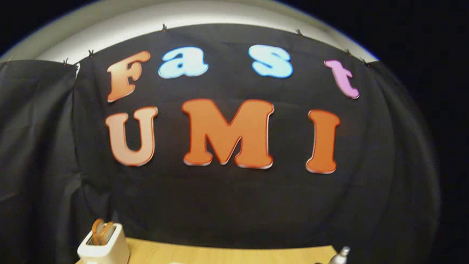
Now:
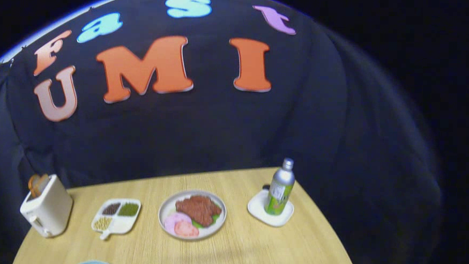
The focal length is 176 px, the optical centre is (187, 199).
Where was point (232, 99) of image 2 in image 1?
[301, 179]
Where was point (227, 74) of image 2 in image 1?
[302, 153]
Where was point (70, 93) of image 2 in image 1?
[148, 139]
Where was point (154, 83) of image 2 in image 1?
[237, 155]
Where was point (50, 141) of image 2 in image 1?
[113, 183]
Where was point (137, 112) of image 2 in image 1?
[213, 180]
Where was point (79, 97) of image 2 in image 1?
[156, 147]
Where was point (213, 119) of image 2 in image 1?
[282, 198]
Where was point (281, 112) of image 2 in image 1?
[337, 193]
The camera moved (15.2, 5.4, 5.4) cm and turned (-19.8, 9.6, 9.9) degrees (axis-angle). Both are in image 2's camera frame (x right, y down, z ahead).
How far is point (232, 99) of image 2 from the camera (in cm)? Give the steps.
Match in image 1: (301, 179)
Lens distortion: too large to triangulate
Depth by eye ≈ 51.4 cm
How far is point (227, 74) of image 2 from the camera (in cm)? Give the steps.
Match in image 1: (302, 153)
Lens distortion: too large to triangulate
Depth by eye ≈ 44.2 cm
